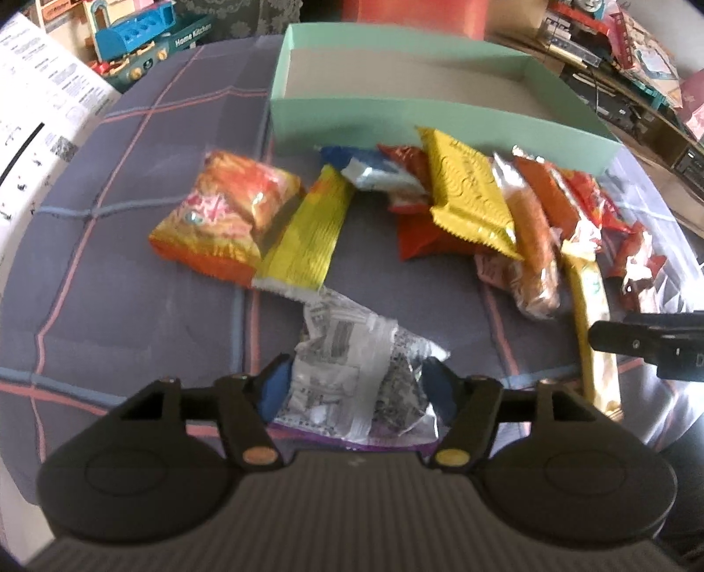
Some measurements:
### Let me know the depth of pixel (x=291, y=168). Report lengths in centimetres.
25.4 centimetres

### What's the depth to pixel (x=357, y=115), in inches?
9.4 inches

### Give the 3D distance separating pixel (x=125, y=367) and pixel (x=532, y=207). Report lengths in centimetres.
29.1 centimetres

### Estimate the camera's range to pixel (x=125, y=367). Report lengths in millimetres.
162 millimetres

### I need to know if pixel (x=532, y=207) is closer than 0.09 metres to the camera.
no

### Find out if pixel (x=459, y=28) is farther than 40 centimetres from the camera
yes

